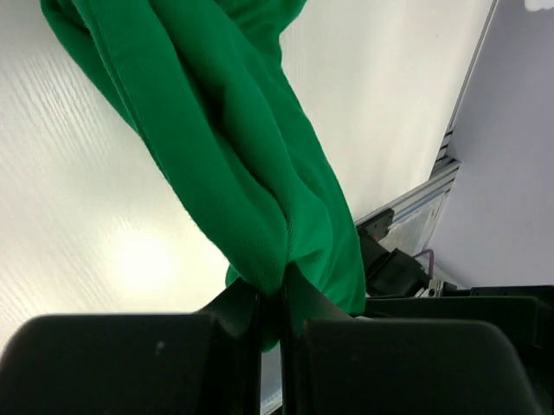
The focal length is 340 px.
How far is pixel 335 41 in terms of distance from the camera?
338 millimetres

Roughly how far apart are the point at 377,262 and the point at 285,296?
1.579 ft

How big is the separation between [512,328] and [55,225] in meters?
0.32

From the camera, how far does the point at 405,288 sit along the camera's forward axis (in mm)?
495

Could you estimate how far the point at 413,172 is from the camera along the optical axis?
608 millimetres

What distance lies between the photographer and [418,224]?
2.492ft

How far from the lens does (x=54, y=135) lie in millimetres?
238

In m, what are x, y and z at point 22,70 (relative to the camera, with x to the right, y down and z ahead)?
(-0.158, -0.086, 0.207)

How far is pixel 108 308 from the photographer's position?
14.11 inches

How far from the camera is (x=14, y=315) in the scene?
0.30 meters

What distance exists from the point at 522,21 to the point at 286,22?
1.529 ft

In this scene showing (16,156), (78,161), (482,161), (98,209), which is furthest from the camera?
(482,161)

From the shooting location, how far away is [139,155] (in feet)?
0.93

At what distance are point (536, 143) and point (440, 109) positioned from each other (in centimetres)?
19.6

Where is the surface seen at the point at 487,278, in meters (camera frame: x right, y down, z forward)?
(0.494, 0.163, 0.792)

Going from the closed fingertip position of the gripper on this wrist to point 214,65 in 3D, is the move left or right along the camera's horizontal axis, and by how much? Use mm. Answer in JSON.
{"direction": "left", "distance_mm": 21}

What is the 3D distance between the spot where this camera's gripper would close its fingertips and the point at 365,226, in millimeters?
472

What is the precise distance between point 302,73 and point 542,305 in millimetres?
274

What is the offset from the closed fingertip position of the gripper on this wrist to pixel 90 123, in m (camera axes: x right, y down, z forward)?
(-0.134, -0.082, 0.098)

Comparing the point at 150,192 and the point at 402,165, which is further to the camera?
the point at 402,165

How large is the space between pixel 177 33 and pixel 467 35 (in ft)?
1.61

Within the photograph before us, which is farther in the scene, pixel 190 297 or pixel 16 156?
pixel 190 297

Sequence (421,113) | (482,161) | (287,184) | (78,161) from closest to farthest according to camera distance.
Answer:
(287,184) < (78,161) < (421,113) < (482,161)

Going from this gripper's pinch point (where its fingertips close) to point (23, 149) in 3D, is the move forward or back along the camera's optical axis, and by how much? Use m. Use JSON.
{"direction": "forward", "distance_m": 0.082}

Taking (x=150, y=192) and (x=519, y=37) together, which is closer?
(x=150, y=192)

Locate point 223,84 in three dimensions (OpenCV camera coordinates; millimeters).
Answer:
(-20, -47, 128)

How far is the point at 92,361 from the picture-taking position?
31mm
